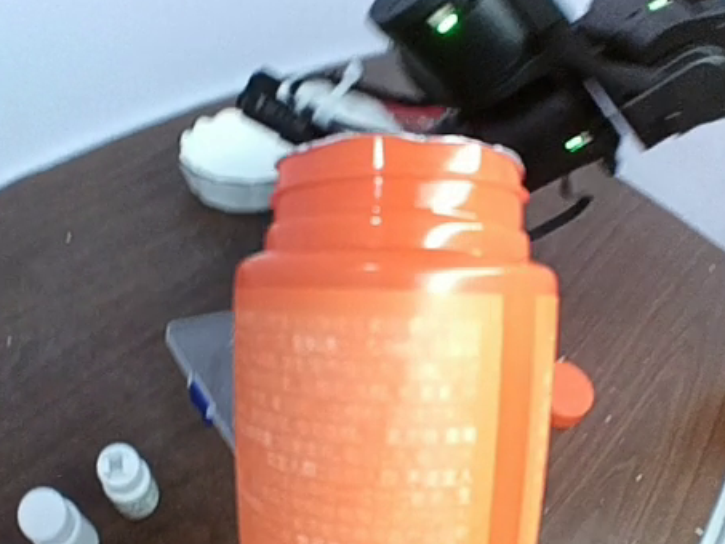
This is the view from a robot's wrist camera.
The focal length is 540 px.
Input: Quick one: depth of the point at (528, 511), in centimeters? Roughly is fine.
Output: 7 centimeters.
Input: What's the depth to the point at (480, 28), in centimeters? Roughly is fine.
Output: 20 centimeters.
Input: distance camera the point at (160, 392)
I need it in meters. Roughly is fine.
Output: 0.36 meters.
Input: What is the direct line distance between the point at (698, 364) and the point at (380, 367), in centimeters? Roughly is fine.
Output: 51 centimeters.
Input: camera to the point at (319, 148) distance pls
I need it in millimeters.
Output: 74 millimeters.
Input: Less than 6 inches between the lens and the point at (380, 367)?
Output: Yes.
